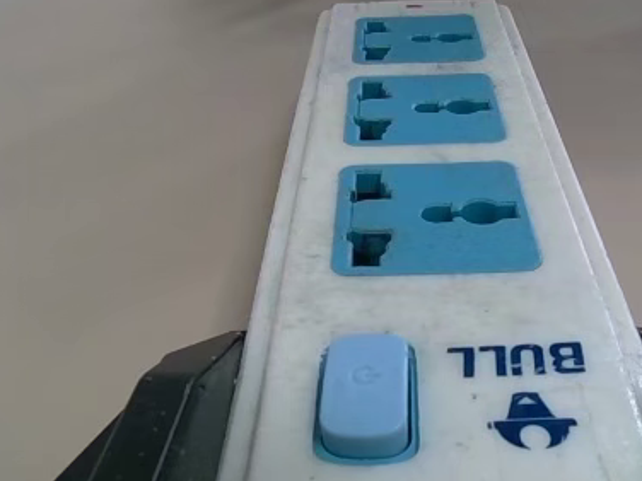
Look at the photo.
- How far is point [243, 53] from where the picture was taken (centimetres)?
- ~24.9 cm
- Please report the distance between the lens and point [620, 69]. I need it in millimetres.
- ~220 mm
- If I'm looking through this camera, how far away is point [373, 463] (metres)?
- ~0.076 m
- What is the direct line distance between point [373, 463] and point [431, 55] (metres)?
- ~0.121 m
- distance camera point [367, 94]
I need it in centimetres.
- ~16.3 cm
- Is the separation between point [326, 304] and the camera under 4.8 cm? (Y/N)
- N
